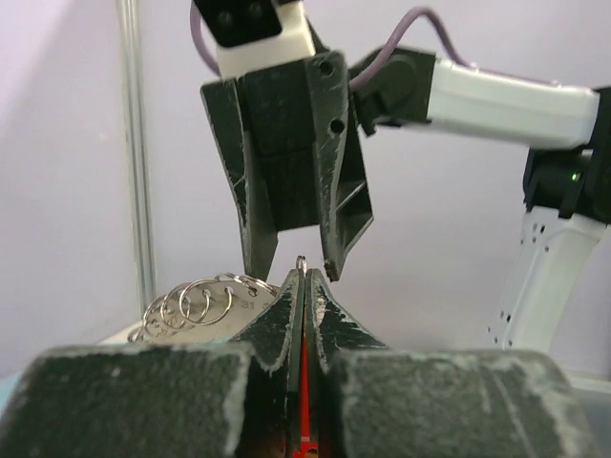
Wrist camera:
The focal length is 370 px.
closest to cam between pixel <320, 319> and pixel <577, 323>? pixel <320, 319>
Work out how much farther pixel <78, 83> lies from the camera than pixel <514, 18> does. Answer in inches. around 4.6 inches
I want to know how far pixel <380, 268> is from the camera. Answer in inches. around 29.9 inches
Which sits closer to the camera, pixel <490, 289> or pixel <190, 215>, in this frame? pixel <490, 289>
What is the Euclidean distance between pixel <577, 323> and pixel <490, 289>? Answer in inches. around 6.1 inches
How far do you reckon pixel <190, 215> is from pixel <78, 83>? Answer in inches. around 13.6 inches
